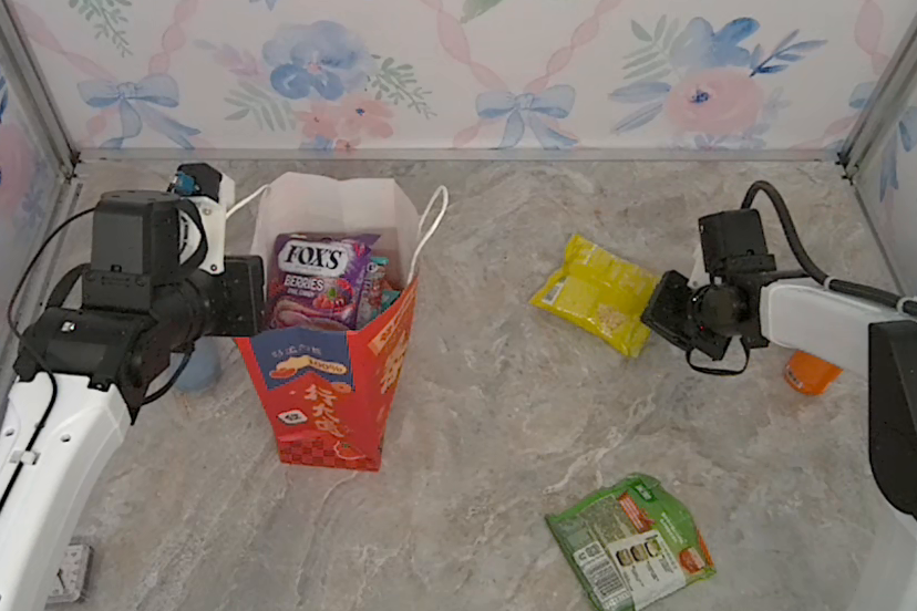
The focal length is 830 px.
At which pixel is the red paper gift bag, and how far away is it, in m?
(326, 395), 0.810 m
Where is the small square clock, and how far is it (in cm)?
(70, 584), 81.8 cm
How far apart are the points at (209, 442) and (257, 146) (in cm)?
48.2
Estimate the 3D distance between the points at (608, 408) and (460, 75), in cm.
50.1
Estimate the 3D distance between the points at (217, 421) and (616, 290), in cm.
51.4
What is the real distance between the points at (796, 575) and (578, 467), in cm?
24.1
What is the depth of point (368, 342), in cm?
74.6
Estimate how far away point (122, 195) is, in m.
0.608
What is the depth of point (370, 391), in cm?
79.1
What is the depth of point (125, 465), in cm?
92.6
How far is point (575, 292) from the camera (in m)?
1.045
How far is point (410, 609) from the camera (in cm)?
83.2
